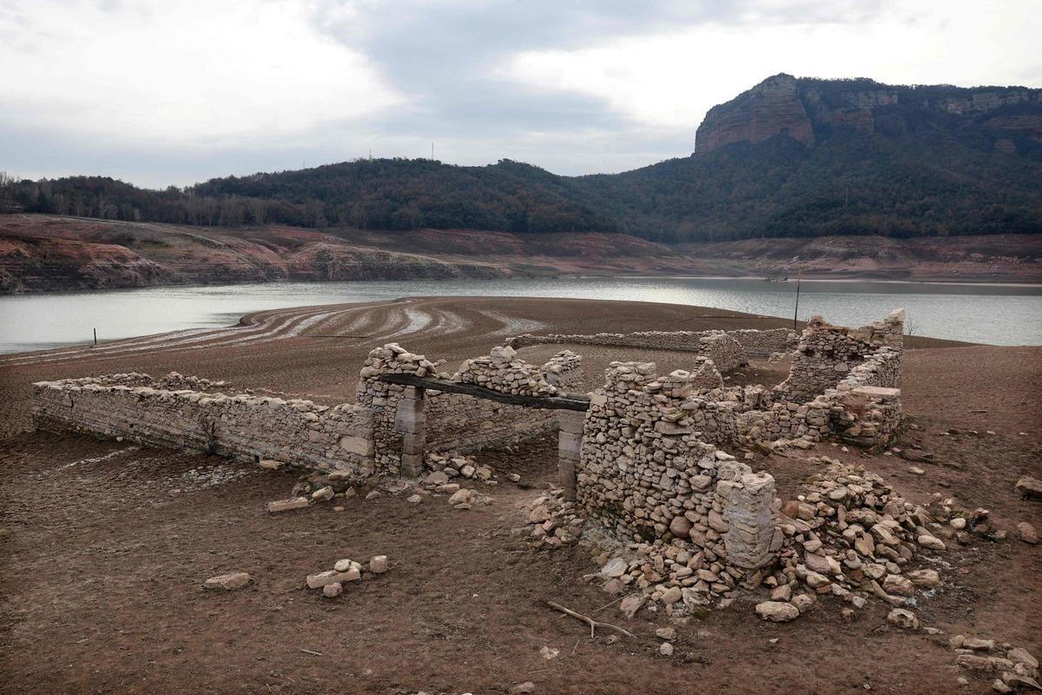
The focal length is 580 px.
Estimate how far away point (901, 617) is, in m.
5.988
